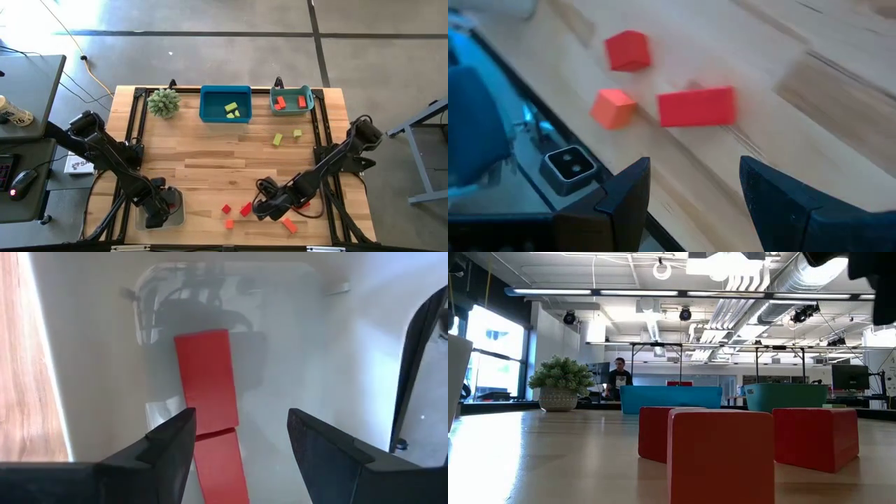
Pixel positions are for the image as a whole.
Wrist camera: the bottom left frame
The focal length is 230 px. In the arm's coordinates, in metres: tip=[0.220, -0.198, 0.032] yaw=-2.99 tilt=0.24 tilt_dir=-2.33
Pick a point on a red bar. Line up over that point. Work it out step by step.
Red bar: at (206, 378)
Going straight down, the gripper lands at: (232, 401)
Error right in the image ≈ -0.015 m
Error up in the image ≈ 0.015 m
Image right, in the arm's axes = (cos(yaw), sin(yaw)) = (cos(-2.99), sin(-2.99)) = (-0.989, -0.151)
Image up, in the arm's axes = (-sin(yaw), cos(yaw)) = (0.151, -0.989)
Move = error right × image right + error up × image up = -0.015 × (-0.989, -0.151) + 0.015 × (0.151, -0.989) = (0.017, -0.013) m
New position = tip + move = (0.220, -0.198) + (0.017, -0.013) = (0.237, -0.211) m
Distance to move = √(0.017² + (-0.013)²) = 0.021 m
Already lined up (within 0.02 m)? 0.021 ≥ 0.02, so no
